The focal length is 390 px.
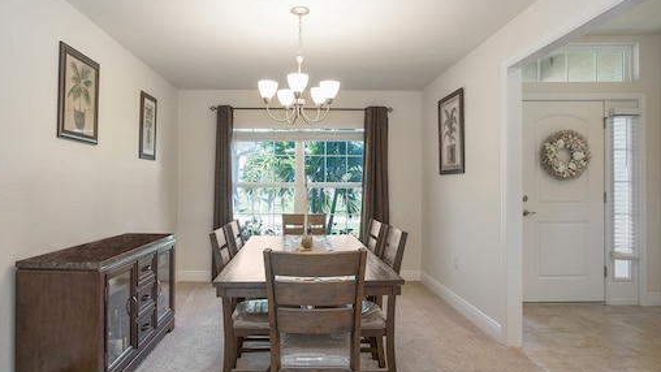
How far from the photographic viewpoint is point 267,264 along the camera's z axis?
5.46ft

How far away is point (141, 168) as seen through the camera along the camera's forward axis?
146 inches

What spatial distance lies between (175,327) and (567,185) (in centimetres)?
401

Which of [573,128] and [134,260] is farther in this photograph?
[573,128]

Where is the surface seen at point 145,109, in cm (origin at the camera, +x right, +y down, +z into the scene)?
(-185, -75, 377)

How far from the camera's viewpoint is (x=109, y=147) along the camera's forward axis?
10.1 ft

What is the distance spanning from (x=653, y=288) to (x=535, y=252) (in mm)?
1224

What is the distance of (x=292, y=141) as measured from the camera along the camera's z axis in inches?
198

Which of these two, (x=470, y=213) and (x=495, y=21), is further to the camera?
(x=470, y=213)

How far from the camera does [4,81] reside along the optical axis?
1.90 m

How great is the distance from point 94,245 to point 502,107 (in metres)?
3.15

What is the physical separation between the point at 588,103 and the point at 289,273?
13.0 ft

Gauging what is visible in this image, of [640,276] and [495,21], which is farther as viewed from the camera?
[640,276]

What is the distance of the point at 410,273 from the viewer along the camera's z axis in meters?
5.19

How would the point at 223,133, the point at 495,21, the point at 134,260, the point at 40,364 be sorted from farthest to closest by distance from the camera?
1. the point at 223,133
2. the point at 495,21
3. the point at 134,260
4. the point at 40,364

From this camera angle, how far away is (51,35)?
230 centimetres

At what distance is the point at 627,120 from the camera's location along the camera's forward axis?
428 centimetres

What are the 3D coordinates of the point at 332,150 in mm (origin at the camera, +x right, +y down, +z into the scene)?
(8, -463, 5135)

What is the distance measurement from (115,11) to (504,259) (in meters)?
3.36

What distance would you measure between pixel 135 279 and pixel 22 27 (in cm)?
158

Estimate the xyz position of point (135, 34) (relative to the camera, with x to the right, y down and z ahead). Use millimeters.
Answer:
(-1565, -1215, 3042)

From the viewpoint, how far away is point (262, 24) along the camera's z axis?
114 inches

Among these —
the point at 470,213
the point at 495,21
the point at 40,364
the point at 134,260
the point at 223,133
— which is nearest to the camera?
the point at 40,364
